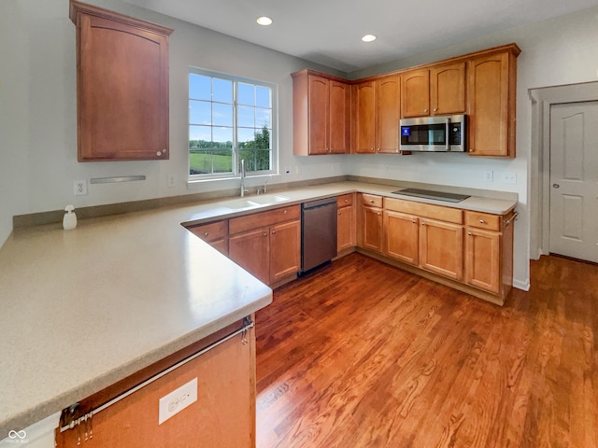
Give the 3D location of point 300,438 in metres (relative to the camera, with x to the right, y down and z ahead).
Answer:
(0.01, 1.09, 1.56)

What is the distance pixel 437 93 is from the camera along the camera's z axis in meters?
3.30

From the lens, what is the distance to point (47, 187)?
218cm

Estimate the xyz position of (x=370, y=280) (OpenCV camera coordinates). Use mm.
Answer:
(800, 633, 3432)

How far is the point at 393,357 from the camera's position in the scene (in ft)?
7.09

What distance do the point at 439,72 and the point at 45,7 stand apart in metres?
3.42

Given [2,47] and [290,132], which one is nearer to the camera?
[2,47]

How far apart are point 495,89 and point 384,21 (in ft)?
4.00

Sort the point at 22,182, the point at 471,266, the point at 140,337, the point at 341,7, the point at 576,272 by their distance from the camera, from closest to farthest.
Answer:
1. the point at 140,337
2. the point at 22,182
3. the point at 341,7
4. the point at 471,266
5. the point at 576,272

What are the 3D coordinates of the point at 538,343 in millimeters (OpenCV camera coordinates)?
(1777, 890, 2273)

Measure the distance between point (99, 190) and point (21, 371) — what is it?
2063mm

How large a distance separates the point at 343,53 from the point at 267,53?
0.92 metres

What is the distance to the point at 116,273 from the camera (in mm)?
1269

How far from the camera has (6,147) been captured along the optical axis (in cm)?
189

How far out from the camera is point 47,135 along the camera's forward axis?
2135mm

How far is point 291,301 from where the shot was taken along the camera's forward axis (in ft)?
9.78

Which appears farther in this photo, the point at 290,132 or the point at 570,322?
the point at 290,132

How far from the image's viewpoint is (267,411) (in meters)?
1.72

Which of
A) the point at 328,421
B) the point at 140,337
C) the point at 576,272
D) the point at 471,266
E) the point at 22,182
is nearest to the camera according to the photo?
the point at 140,337

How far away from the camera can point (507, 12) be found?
264 centimetres

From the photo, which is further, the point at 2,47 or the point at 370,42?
the point at 370,42

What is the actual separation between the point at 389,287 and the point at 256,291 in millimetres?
2479

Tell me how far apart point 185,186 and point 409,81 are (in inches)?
108
